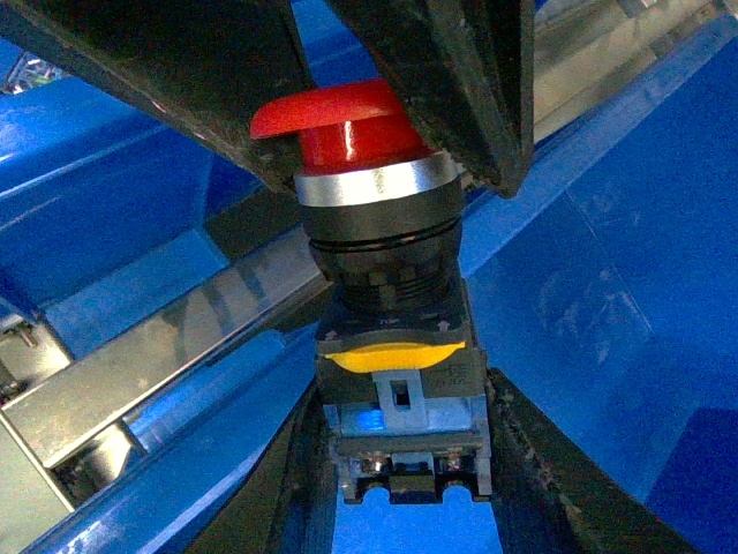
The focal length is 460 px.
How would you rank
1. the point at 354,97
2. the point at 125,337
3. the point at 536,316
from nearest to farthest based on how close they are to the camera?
the point at 354,97 → the point at 125,337 → the point at 536,316

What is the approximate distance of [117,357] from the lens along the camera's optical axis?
24.5 cm

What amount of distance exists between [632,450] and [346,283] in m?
0.439

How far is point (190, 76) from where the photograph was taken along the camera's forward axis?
75 millimetres

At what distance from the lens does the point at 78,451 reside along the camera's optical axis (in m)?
0.231

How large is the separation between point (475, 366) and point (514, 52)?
1.95 inches

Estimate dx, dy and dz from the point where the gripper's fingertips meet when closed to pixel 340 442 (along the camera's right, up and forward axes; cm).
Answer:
(-1.3, -0.8, -1.3)

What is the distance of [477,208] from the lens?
0.172 meters

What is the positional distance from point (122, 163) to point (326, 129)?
0.120 meters

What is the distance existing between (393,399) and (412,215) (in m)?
0.034

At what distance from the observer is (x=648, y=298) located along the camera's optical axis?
447 millimetres

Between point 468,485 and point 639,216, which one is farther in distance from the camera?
point 639,216

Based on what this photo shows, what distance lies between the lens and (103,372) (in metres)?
0.240

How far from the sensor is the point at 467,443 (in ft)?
0.279

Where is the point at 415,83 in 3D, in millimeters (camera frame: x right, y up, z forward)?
(6, 25, 58)

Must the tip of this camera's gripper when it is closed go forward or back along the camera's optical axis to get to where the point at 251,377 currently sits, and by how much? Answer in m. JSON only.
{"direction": "forward", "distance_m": 0.030}

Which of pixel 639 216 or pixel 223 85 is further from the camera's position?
pixel 639 216

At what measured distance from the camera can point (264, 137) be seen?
0.080m

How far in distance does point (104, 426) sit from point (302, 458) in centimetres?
21.2

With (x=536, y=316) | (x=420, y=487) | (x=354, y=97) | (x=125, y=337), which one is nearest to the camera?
(x=354, y=97)

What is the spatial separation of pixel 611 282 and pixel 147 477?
457 mm

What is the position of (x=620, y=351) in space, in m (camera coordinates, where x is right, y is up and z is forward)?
(0.242, -0.066, 0.439)

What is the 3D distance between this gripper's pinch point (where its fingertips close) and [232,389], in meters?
0.055

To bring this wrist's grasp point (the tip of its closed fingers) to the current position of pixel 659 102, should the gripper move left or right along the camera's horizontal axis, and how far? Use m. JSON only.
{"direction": "right", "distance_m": 0.146}

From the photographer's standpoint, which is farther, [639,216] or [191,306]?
[639,216]

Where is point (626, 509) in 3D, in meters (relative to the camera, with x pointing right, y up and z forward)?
(0.035, -0.031, 0.062)

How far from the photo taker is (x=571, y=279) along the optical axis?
0.431 metres
